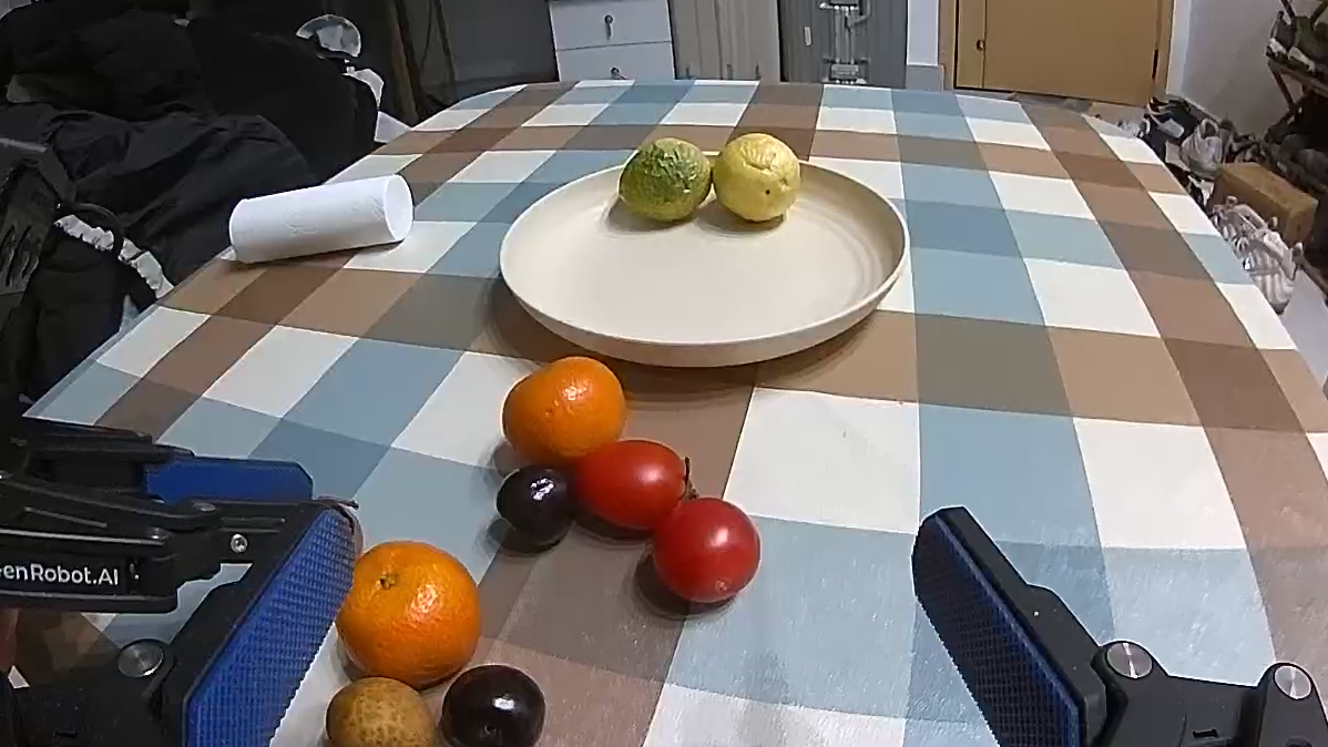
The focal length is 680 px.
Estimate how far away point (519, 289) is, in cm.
29.2
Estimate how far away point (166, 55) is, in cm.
64.2
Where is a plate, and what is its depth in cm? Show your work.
Position in the image: (710, 287)
Opposite edges: (502, 270), (902, 261)
Size in pixels = sqrt((902 - 502)^2 + (270 - 261)^2) = 400 px
True size ≈ 19.1 cm
Distance from the camera = focal length * true size / size in pixels = 680 * 19.1 / 400 = 32.5 cm
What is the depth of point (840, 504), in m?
0.214
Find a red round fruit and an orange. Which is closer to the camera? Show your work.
Red round fruit: pixel (703, 548), depth ≈ 17.7 cm
Orange: pixel (561, 412), depth ≈ 21.7 cm
Comparison: 17.7 < 21.7
Closer to the camera: red round fruit
